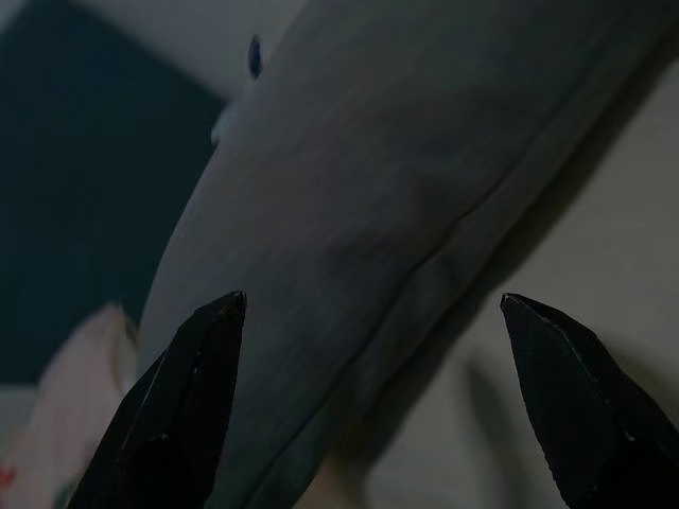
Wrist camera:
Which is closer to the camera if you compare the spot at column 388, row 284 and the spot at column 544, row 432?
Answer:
spot at column 544, row 432
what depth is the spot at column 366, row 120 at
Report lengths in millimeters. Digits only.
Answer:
155
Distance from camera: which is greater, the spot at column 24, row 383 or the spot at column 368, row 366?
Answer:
spot at column 24, row 383
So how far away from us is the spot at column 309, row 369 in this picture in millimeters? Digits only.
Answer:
154
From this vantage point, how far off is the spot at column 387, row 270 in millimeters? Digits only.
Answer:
155
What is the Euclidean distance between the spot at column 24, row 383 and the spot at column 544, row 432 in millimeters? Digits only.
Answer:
1007
